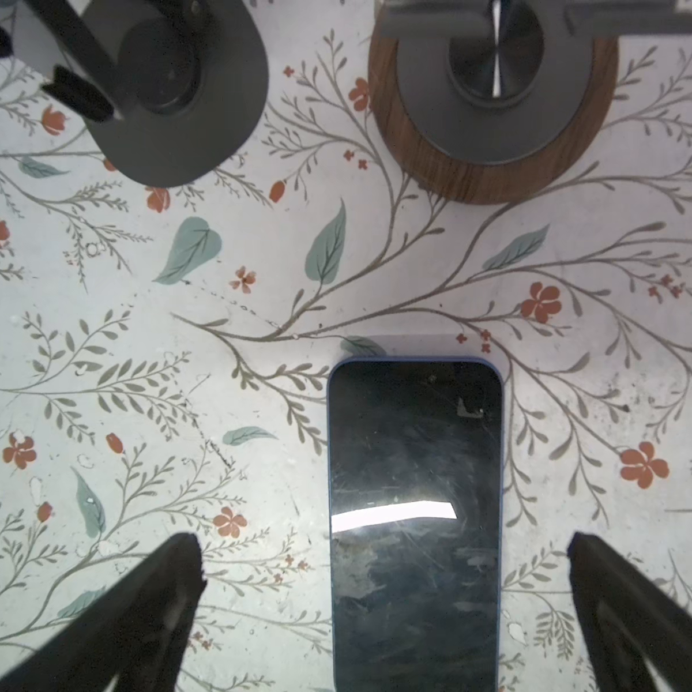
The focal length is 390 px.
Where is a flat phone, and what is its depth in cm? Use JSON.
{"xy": [416, 510], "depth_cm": 16.1}
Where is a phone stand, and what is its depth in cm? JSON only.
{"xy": [493, 101], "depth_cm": 14.4}
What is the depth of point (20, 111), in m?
0.17
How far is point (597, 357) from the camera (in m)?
0.16
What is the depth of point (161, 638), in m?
0.08
